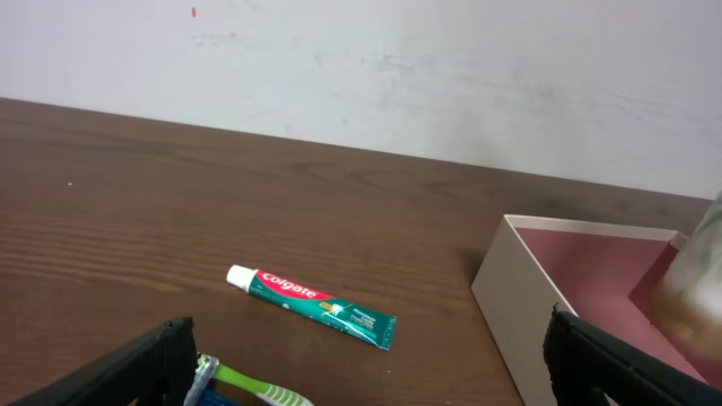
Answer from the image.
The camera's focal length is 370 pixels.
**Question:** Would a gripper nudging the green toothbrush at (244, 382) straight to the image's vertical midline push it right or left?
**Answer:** right

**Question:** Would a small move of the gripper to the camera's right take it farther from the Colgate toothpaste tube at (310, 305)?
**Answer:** yes

